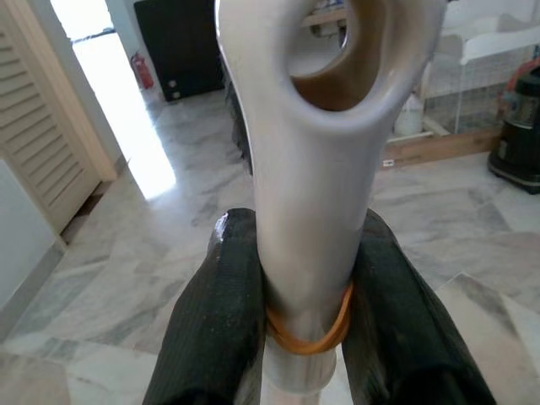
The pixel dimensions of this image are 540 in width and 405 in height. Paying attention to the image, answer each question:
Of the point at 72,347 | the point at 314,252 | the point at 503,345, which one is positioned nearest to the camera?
the point at 314,252

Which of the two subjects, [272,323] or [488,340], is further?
[488,340]

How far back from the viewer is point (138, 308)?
1164 millimetres

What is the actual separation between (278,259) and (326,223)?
0.012 metres

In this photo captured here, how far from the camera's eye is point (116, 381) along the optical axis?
37.32 inches

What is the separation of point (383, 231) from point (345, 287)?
1.6cm

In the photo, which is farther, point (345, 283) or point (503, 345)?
point (503, 345)

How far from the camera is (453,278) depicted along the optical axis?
1.037 m

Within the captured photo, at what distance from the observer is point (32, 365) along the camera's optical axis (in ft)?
3.429

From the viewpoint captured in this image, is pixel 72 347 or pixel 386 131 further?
pixel 72 347

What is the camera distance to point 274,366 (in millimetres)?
91

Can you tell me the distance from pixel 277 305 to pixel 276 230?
0.062ft

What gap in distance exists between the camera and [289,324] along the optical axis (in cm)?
7.2

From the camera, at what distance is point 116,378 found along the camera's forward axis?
3.143 ft

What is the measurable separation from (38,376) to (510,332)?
132.7 centimetres

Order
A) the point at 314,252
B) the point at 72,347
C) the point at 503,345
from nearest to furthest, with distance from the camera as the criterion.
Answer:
the point at 314,252
the point at 503,345
the point at 72,347

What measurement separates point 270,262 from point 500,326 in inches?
42.43

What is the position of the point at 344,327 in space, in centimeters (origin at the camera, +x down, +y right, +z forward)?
(2.7, 1.5, 7.4)

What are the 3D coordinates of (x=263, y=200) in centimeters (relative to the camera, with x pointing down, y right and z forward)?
(0.0, -0.2, 6.0)

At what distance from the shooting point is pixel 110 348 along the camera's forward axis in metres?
1.044

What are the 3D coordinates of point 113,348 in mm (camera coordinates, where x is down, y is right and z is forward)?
(450, -489, 1045)

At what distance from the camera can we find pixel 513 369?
2.718 feet
